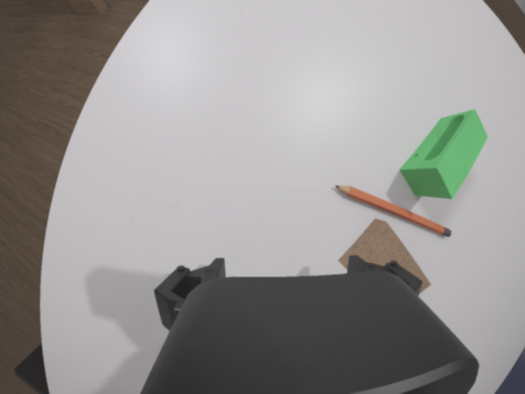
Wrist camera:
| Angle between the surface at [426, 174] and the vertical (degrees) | 0 |
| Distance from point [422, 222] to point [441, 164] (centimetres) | 6.5 |
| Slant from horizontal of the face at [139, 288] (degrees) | 0 |
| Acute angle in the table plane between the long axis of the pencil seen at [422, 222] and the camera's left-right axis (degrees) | 19 |
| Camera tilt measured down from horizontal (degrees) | 83 |
